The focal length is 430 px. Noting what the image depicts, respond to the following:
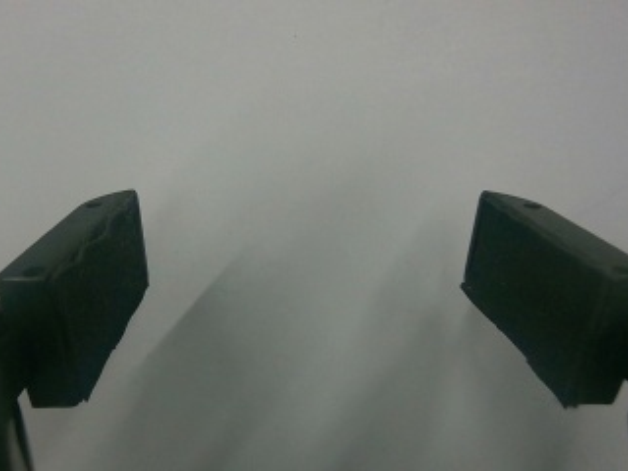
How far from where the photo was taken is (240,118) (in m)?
0.143

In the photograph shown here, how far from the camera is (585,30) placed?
16.8 cm

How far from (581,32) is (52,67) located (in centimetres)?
20.0

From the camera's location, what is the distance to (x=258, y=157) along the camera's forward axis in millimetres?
136

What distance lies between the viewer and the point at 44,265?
66 mm

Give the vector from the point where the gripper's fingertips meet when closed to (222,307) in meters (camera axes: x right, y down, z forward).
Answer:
(-0.021, 0.024, 0.004)

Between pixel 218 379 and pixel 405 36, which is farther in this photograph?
pixel 405 36

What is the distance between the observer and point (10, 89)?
14.7 centimetres

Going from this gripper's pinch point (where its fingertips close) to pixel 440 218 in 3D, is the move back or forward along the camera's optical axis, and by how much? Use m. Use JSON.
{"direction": "forward", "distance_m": 0.020}

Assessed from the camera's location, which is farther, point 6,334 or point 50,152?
point 50,152

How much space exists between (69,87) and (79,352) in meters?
0.119

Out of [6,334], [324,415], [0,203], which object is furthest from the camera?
[0,203]

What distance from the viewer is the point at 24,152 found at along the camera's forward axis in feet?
0.439

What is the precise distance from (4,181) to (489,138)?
0.156m

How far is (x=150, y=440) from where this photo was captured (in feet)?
0.315

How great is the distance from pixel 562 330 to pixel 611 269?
14mm

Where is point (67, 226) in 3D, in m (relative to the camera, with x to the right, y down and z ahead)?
(-0.048, -0.002, 0.079)

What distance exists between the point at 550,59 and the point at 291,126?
9.8 centimetres

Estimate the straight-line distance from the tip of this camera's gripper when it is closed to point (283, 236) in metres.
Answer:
0.017

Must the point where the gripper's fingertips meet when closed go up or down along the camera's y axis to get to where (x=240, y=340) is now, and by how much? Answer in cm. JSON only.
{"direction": "down", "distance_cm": 3.1}

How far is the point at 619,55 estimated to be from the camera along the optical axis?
162mm

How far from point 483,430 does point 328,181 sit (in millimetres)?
77

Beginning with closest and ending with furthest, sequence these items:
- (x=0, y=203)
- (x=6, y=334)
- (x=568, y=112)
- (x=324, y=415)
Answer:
(x=6, y=334)
(x=324, y=415)
(x=0, y=203)
(x=568, y=112)

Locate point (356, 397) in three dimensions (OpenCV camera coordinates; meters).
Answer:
(0.010, 0.039, 0.103)

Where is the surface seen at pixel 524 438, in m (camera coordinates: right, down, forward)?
(0.048, 0.046, 0.101)

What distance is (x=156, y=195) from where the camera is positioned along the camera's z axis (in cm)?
12.8
